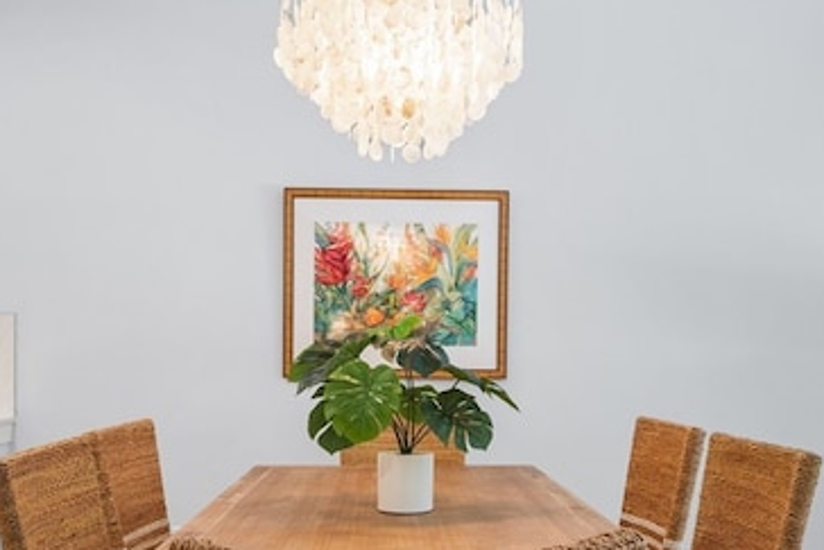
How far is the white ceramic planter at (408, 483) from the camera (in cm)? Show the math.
Edges: (396, 451), (396, 515)
Actual size ≈ 13.7 cm
Size in the image = 515 − 451 = 64 px
Focal length ≈ 910 px
Distance = focal length × actual size ÷ size in the image = 910 × 13.7 ÷ 64 = 194.8 cm
